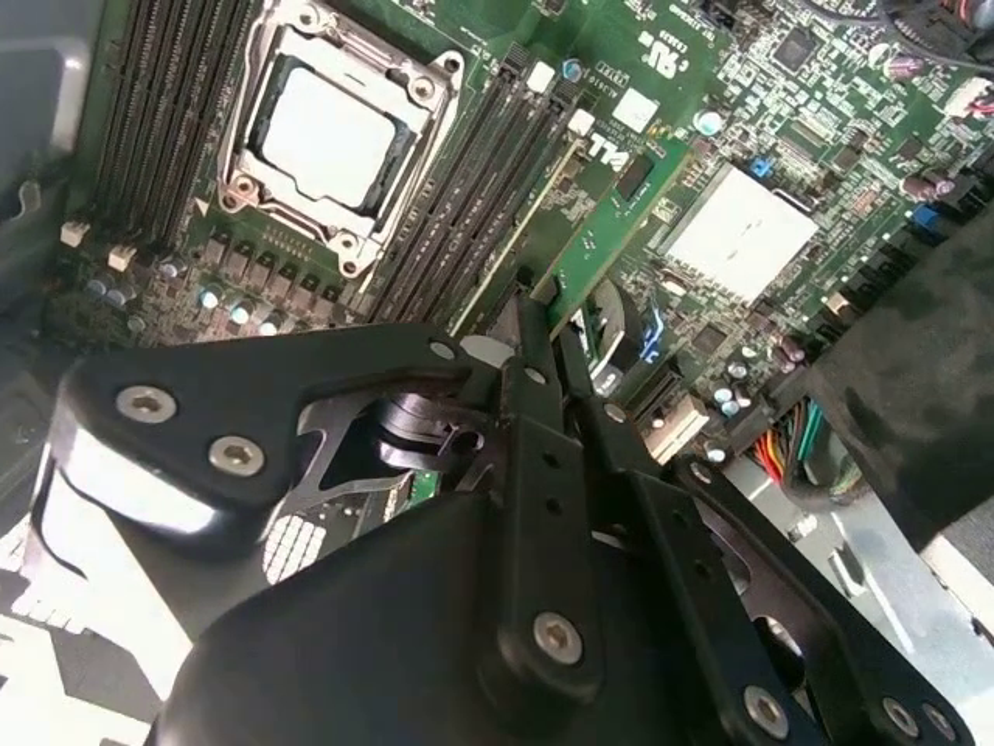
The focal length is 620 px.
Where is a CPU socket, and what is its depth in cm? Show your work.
Position in the image: (339, 123)
Endpoints: (299, 230), (368, 32)
Span in pixels = √((368 - 299)² + (230 - 32)²) = 210 px
Physical span ≈ 8.2 cm
Depth = focal length × physical span / span in pixels = 620 × 8.2 / 210 = 24.2 cm
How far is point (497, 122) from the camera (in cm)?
23.3
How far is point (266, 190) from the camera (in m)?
0.250
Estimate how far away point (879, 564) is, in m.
0.215
